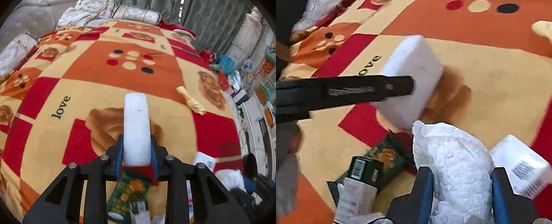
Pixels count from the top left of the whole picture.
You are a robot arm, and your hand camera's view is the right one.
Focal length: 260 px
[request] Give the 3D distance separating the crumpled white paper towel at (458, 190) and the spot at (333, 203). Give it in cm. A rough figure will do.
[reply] 20cm.
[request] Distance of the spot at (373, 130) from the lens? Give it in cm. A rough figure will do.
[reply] 30cm.
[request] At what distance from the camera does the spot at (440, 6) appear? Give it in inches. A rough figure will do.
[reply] 17in.
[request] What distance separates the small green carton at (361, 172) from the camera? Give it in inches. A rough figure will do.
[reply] 9in.
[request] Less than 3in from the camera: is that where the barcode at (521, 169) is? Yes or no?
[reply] No.
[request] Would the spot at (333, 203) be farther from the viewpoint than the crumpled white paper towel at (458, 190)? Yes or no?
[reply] Yes.
